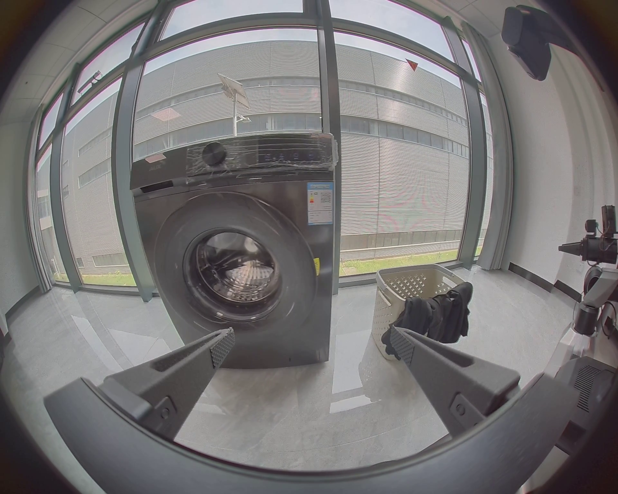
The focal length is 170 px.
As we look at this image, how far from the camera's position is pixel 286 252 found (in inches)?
16.22

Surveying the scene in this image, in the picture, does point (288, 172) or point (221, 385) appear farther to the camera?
point (221, 385)

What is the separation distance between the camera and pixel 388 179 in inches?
42.61

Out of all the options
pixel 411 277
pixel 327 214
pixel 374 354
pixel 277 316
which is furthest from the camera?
pixel 411 277

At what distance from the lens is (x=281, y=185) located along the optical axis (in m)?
0.388

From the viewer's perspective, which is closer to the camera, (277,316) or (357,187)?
(277,316)

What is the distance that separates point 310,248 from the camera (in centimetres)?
45.2

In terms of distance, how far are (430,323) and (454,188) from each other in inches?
56.25

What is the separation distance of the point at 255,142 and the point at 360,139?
901 mm

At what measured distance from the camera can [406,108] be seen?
0.902 metres

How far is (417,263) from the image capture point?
4.487ft

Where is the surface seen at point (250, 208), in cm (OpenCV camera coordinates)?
(-13.3, -8.7, 36.4)

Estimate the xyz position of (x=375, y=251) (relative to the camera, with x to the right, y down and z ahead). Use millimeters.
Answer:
(524, 44, 1258)

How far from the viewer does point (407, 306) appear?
0.470 metres

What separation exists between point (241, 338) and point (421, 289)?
870mm

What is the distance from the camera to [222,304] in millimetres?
506

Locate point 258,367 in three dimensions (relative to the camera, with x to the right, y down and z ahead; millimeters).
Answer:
(-209, 503, 587)

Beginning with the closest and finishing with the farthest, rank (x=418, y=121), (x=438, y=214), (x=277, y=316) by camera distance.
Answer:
(x=277, y=316) → (x=418, y=121) → (x=438, y=214)

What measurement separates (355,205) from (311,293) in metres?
0.852

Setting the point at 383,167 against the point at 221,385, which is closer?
the point at 221,385

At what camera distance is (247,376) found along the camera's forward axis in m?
0.563

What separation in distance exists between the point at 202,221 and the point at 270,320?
14.06 inches

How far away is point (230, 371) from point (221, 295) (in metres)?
0.388
